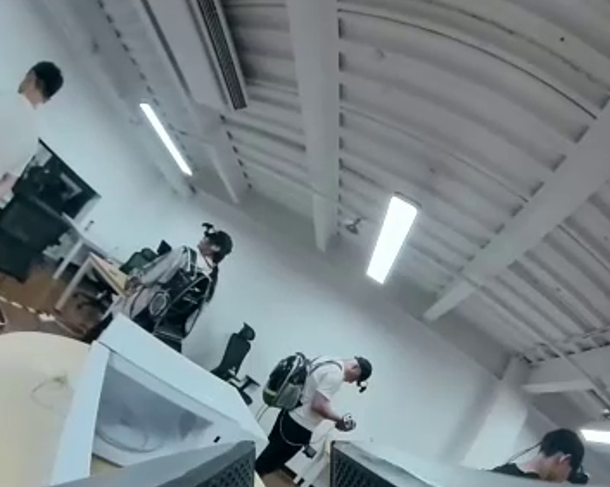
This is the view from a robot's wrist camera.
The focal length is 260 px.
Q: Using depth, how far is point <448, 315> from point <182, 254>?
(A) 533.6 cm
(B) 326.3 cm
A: B
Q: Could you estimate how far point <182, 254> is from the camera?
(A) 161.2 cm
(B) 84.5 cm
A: A
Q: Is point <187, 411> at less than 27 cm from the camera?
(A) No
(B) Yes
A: A
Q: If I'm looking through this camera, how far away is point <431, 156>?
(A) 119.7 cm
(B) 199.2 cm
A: B
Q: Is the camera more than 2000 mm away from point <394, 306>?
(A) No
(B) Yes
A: B
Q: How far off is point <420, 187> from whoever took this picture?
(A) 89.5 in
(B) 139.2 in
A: A
